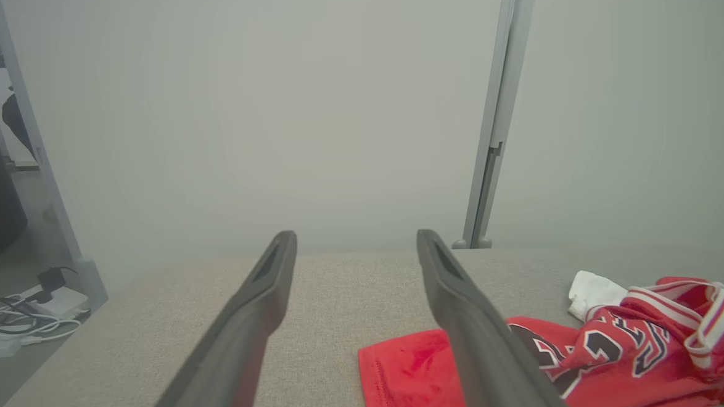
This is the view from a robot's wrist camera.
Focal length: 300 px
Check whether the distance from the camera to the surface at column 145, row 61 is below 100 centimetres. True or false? true
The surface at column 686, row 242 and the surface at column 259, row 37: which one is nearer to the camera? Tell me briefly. The surface at column 259, row 37 is in front.
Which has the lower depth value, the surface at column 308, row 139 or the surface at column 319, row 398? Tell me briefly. It looks like the surface at column 319, row 398 is nearer.
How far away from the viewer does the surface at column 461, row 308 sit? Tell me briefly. Estimated at 7.2 centimetres.
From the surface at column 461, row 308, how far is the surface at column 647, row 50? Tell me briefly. Estimated: 96.7 centimetres.
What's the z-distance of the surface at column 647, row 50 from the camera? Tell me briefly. Roughly 68.7 centimetres from the viewpoint.
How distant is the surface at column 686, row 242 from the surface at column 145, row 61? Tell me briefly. Approximately 151.6 centimetres.
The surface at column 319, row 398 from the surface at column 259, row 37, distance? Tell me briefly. That's roughly 62.4 centimetres.
